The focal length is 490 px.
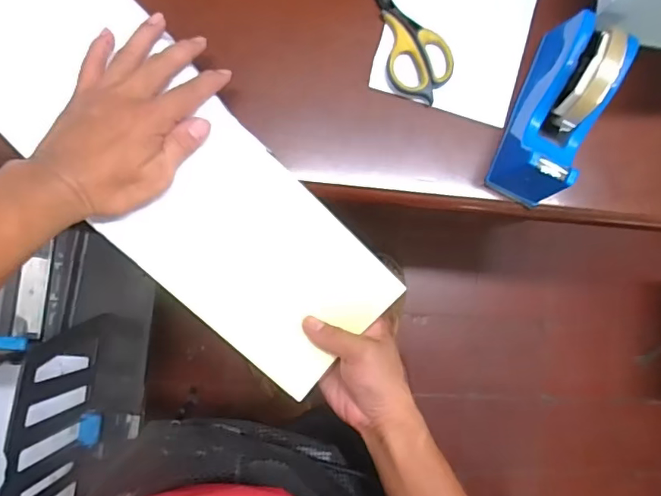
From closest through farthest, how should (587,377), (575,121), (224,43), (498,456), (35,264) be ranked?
(575,121)
(224,43)
(35,264)
(498,456)
(587,377)

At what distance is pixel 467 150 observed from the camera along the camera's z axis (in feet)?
1.588

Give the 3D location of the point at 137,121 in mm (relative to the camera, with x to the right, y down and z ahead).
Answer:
(-136, -91, 381)

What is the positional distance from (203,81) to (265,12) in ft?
0.364

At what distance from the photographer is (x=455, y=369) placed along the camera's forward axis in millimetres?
1279

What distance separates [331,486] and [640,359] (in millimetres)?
1204

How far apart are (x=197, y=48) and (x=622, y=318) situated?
1339 mm

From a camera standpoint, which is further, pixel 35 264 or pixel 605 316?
pixel 605 316

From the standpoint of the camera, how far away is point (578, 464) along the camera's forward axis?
1.377 meters

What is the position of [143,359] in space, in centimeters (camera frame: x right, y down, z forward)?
(-29.0, 17.7, 81.6)

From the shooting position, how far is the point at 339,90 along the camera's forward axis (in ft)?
1.587

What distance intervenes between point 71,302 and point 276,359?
1.861 feet

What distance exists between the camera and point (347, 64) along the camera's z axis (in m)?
0.485

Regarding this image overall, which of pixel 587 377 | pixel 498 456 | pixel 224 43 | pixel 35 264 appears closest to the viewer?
pixel 224 43

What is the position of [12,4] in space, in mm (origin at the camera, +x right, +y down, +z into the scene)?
(-242, -187, 425)

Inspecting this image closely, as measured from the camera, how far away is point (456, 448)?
127.2 cm

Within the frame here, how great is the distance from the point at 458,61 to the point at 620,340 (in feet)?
3.817

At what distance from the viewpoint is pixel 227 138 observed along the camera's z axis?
42.8 centimetres

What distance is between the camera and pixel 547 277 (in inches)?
51.10

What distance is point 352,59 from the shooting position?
485mm

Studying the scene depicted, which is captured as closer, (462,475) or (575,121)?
(575,121)

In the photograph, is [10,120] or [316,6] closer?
[10,120]

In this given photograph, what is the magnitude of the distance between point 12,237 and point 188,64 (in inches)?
7.75
